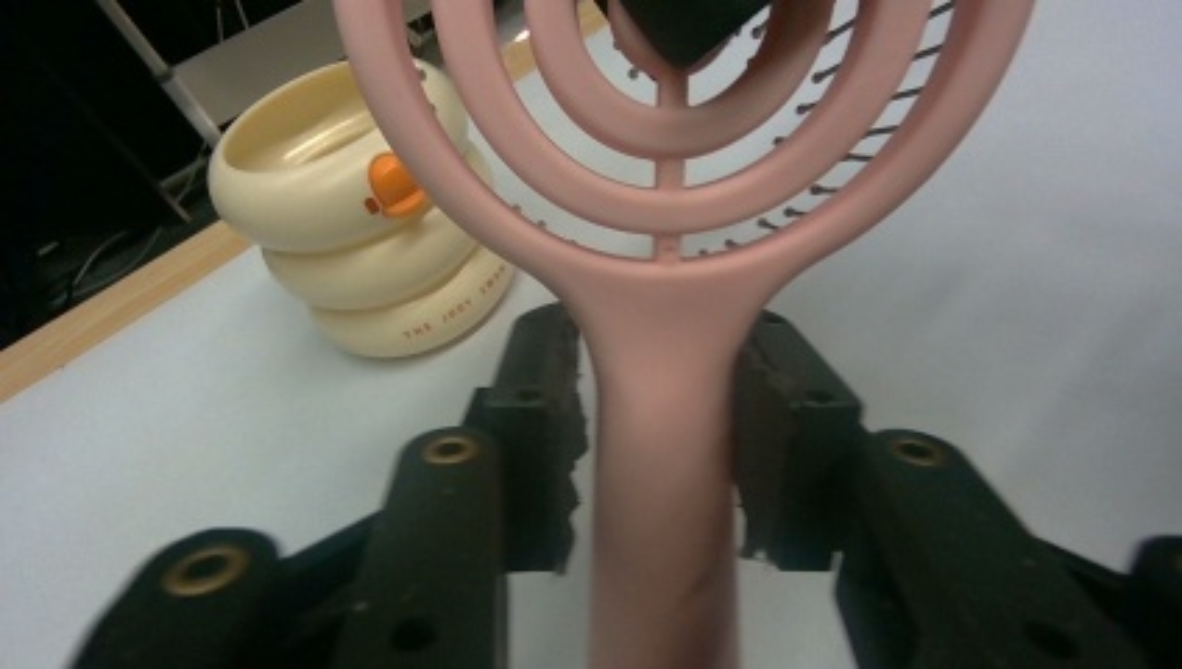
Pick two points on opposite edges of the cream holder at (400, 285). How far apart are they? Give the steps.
Actual size ≈ 12.5 cm
Opposite edges: (257, 106), (446, 341)
Apparent size = √((446 - 257)² + (341 - 106)²) = 302 px
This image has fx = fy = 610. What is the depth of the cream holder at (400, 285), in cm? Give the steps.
Depth = focal length × actual size / apparent size = 610 × 12.5 / 302 = 25.2 cm
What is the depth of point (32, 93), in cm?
123.2
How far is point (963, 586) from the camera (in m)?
0.051
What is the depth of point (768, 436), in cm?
7.9
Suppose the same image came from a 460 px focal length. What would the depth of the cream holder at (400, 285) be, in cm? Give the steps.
Depth = focal length × actual size / apparent size = 460 × 12.5 / 302 = 19.0 cm
